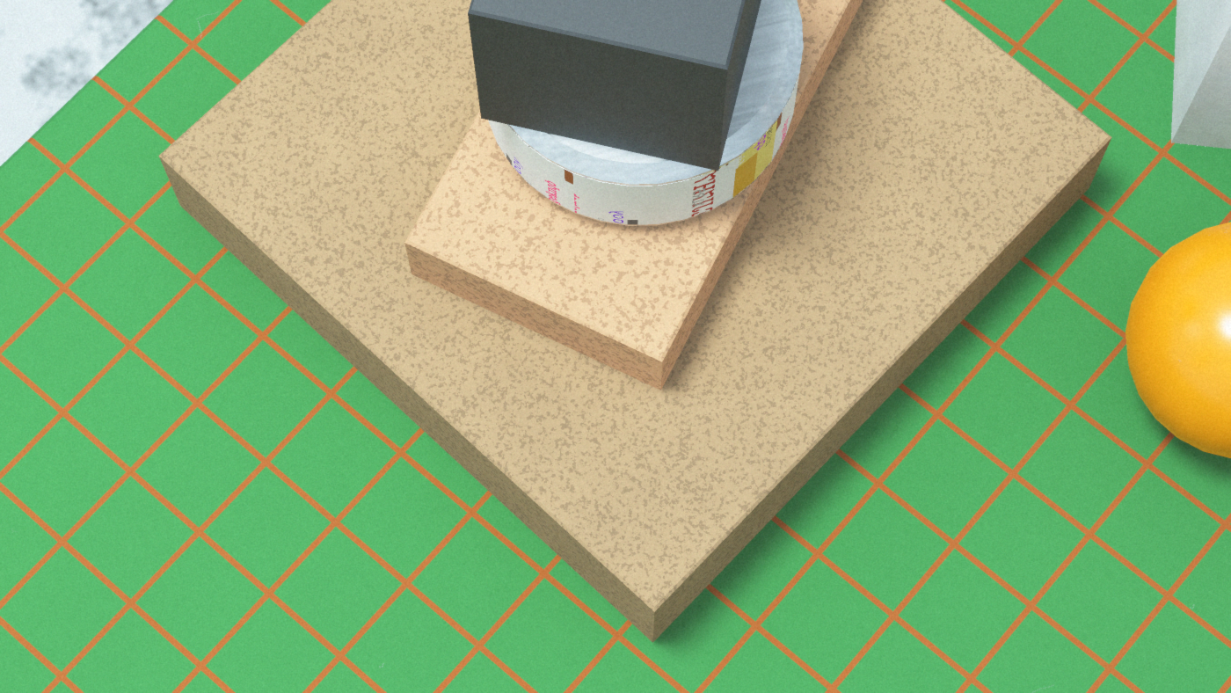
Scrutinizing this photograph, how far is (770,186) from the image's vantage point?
668 millimetres

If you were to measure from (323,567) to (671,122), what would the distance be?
0.566ft

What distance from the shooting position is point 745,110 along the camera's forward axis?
611 mm

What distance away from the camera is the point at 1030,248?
69.8 cm

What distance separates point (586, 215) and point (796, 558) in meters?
0.116

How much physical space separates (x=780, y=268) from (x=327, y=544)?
0.149 metres

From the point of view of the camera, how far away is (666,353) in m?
0.626

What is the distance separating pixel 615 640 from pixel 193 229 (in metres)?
0.175

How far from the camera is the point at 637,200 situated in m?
0.617

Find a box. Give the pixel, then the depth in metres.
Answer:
(771, 346), 0.652 metres

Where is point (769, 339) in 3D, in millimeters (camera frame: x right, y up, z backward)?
(42, 2, -652)

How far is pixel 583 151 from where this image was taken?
607 mm

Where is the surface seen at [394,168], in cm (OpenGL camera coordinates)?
(-6.2, 5.0, -67.0)

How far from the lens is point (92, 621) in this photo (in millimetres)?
663

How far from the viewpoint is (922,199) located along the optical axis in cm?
66.7
